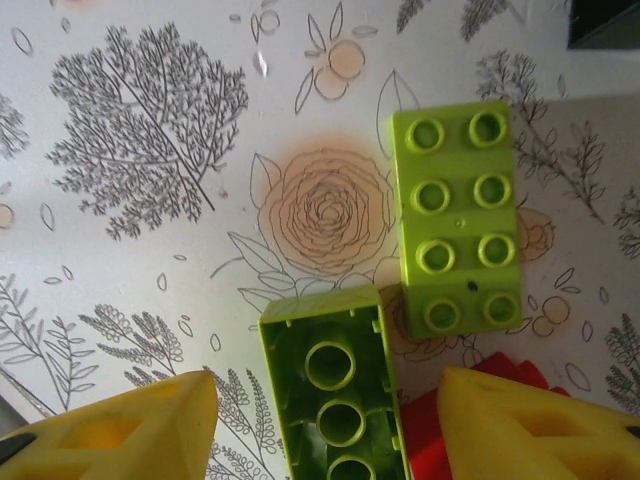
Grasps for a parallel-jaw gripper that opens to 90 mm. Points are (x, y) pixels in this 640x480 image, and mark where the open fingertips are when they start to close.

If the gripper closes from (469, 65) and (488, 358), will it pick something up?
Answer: Yes

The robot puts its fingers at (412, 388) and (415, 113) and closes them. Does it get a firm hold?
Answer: No

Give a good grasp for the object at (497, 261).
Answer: [[324, 216], [580, 235]]

